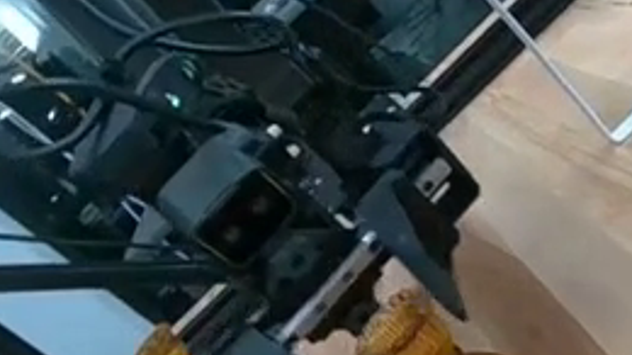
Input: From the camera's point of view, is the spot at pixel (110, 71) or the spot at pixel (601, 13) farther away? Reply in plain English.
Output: Measured from the camera, the farther of the spot at pixel (601, 13) and the spot at pixel (110, 71) is the spot at pixel (601, 13).
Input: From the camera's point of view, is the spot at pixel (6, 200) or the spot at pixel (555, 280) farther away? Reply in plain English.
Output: Measured from the camera, the farther of the spot at pixel (555, 280) and the spot at pixel (6, 200) is the spot at pixel (6, 200).
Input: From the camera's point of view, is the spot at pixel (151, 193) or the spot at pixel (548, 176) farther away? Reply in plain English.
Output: Measured from the camera, the farther of the spot at pixel (548, 176) and the spot at pixel (151, 193) is the spot at pixel (548, 176).
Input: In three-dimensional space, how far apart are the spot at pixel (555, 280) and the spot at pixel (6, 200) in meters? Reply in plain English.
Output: The spot at pixel (555, 280) and the spot at pixel (6, 200) sit about 3.562m from each other.
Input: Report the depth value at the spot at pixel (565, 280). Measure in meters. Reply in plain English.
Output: In camera coordinates, the spot at pixel (565, 280) has a depth of 0.409m.
